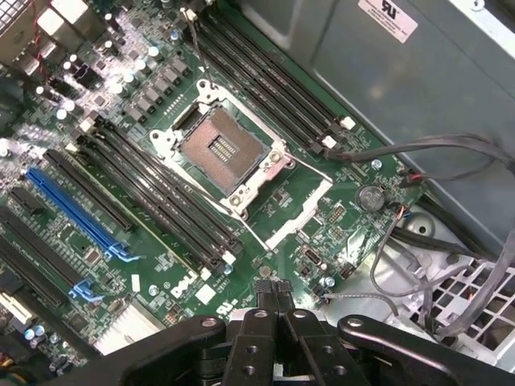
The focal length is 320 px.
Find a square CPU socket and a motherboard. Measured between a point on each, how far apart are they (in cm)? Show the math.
Square CPU socket: pixel (220, 148), depth ≈ 25.3 cm
Motherboard: pixel (169, 180), depth ≈ 25.3 cm
Difference across the image ≈ 4.8 cm
Depth difference = 25.3 − 25.3 = 0.0 cm
Total distance = √(difference across the image² + depth difference²) = √(4.8² + 0.0²) = 4.8 cm
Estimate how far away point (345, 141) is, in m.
0.254
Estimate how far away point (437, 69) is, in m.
0.152
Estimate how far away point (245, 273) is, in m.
0.254
